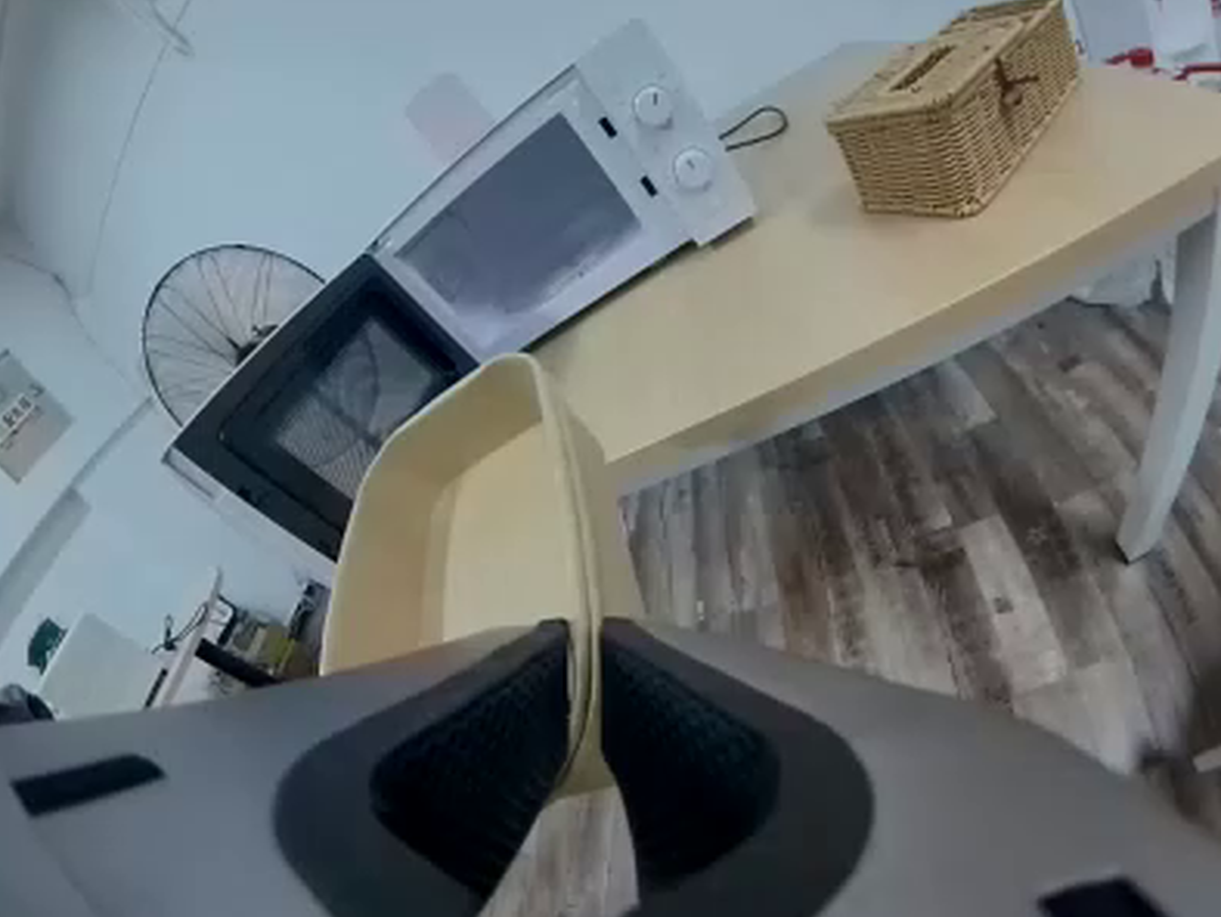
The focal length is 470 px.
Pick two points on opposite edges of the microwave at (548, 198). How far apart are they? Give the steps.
Actual size ≈ 24.9 cm
Edge pixels: (499, 124), (609, 289)
Size in pixels = √((609 - 499)² + (289 - 124)²) = 198 px
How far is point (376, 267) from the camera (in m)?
0.588
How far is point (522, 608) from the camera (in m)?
0.166
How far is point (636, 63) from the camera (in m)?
0.413
